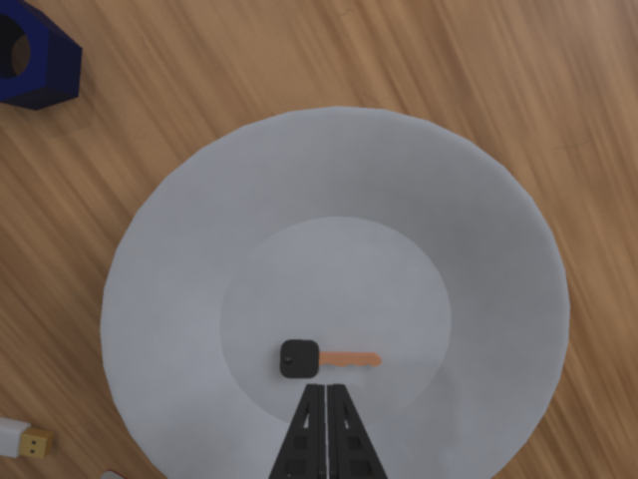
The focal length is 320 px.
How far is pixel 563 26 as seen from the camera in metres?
0.130

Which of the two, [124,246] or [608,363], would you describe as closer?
[124,246]

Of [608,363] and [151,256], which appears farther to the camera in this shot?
[608,363]

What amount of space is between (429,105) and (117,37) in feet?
0.421

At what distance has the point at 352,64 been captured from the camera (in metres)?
0.130

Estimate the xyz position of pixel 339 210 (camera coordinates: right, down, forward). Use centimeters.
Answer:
(0.9, -1.3, 13.7)

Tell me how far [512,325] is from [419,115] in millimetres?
101

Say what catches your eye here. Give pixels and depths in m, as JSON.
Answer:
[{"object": "nut", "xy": [47, 61], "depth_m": 0.111}, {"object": "key", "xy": [312, 358], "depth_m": 0.148}, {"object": "plate", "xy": [340, 277], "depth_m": 0.144}]

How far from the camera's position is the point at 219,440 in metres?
0.149

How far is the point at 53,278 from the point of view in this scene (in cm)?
14.3

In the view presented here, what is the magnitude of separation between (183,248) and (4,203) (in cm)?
8.3

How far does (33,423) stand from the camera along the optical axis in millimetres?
158

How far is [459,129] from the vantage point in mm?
137

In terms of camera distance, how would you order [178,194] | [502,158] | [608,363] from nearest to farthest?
[178,194] → [502,158] → [608,363]

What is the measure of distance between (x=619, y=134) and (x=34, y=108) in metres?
0.246

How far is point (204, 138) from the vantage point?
0.134 metres

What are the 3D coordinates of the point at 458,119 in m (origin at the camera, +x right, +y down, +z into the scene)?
(0.060, -0.051, 0.136)

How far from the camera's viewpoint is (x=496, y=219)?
0.127 metres
